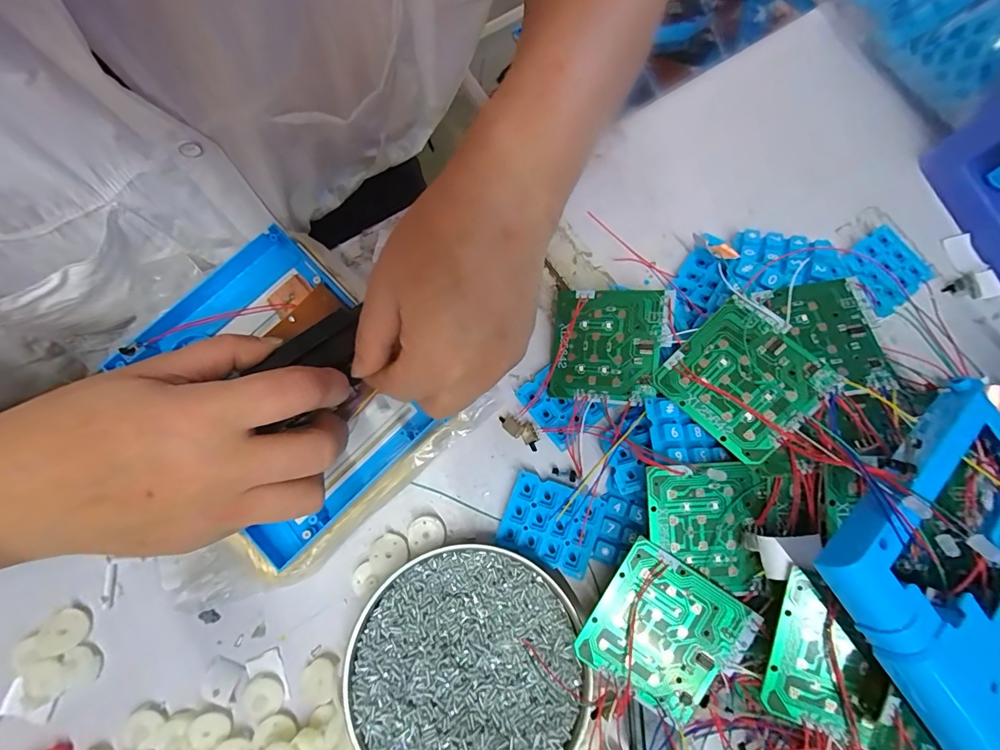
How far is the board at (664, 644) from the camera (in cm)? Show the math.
Endpoints: (614, 574), (740, 660)
Physical size: about 8.1 cm
Apparent size = sqrt((740 - 614)^2 + (660 - 574)^2) = 153 px
Focal length: about 420 px
Depth = focal length * physical size / apparent size = 420 * 8.1 / 153 = 22.2 cm
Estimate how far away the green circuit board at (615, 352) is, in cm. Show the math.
Endpoints: (551, 345), (662, 344)
Physical size: about 7.2 cm
Apparent size = sqrt((662 - 551)^2 + (345 - 344)^2) = 111 px
Depth = focal length * physical size / apparent size = 420 * 7.2 / 111 = 27.2 cm
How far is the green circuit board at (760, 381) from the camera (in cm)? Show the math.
Endpoints: (697, 329), (796, 430)
Physical size: about 7.9 cm
Apparent size = sqrt((796 - 697)^2 + (430 - 329)^2) = 141 px
Depth = focal length * physical size / apparent size = 420 * 7.9 / 141 = 23.5 cm
